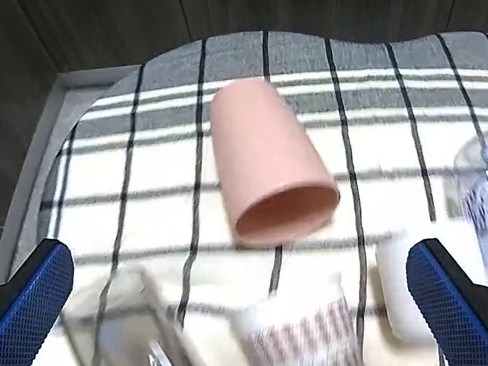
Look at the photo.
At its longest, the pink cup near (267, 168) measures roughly 122 millimeters.
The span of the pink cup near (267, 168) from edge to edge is 66 millimeters.
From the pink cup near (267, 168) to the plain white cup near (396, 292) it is 108 millimeters.
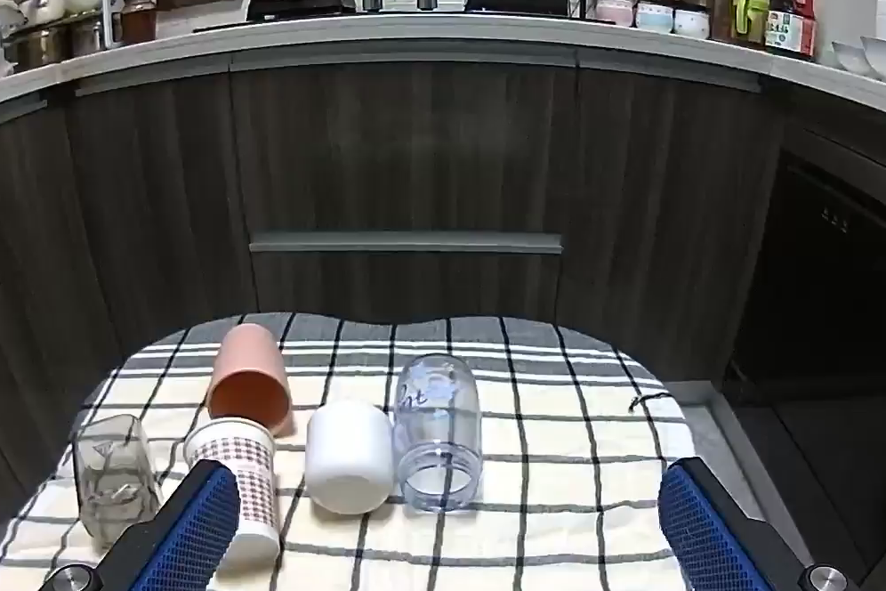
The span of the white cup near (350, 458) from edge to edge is 62 millimeters.
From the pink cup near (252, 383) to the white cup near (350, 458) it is 125 millimeters.
